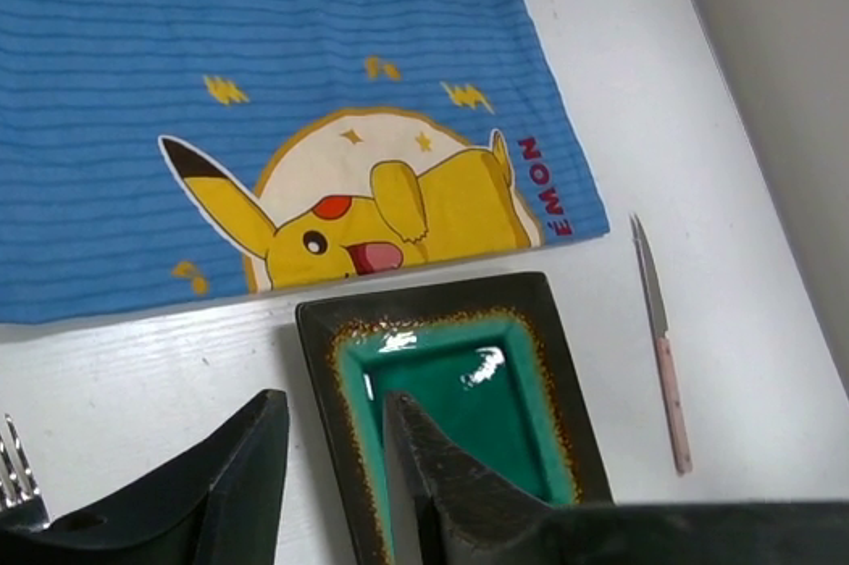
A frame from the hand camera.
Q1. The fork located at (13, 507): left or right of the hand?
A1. Looks like left.

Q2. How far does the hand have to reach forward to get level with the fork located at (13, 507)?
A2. About 0.042m, forward only.

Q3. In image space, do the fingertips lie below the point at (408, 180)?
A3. Yes.

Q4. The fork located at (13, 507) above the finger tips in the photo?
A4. No.

